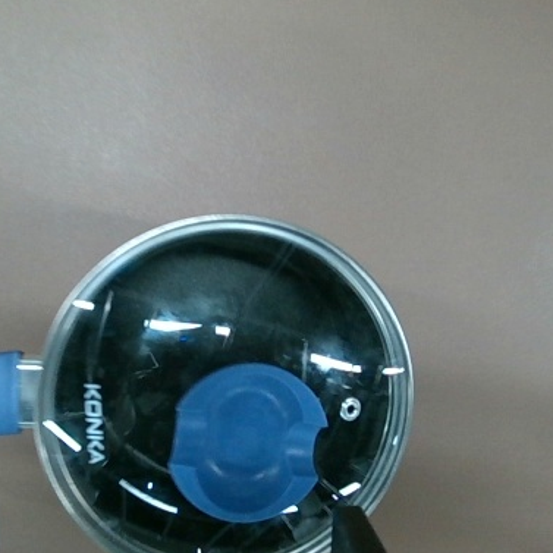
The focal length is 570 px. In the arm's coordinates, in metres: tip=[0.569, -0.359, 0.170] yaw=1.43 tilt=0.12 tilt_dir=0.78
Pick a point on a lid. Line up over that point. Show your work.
Lid: at (225, 398)
Where the gripper would land: (160, 414)
Offset right in the image ≈ 0.024 m
Offset up in the image ≈ 0.017 m
Image right, in the arm's axes = (cos(yaw), sin(yaw)) = (cos(1.43), sin(1.43)) = (0.140, 0.990)
Image up, in the arm's axes = (-sin(yaw), cos(yaw)) = (-0.990, 0.140)
Move = offset right * image right + offset up * image up = 0.024 * (0.140, 0.990) + 0.017 * (-0.990, 0.140) = (-0.013, 0.026) m
Goal = tip + move = (0.569, -0.359) + (-0.013, 0.026) = (0.556, -0.333) m
Distance to move = sqrt((-0.013)^2 + 0.026^2) = 0.029 m
Lined up before moving (within 0.02 m)? 0.029 >= 0.02, so no
